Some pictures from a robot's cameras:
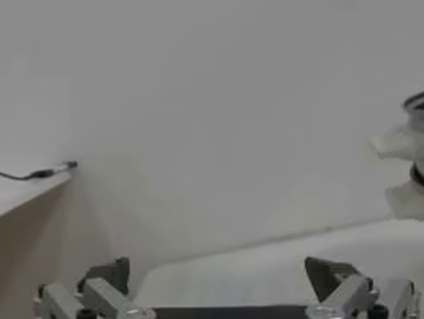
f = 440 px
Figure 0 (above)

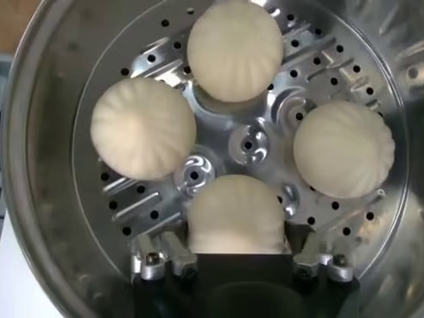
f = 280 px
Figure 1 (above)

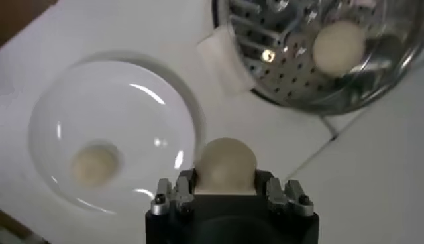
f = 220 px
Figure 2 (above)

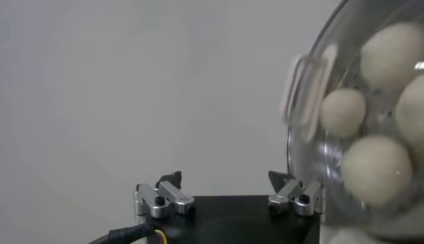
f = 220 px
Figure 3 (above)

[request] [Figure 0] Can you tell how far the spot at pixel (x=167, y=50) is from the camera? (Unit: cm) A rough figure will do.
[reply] 73
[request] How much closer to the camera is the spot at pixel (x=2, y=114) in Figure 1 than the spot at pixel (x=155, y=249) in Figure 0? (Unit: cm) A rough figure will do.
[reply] 63
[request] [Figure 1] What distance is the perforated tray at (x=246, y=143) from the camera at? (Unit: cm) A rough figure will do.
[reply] 24
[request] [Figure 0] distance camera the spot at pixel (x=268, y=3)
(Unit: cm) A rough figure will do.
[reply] 71
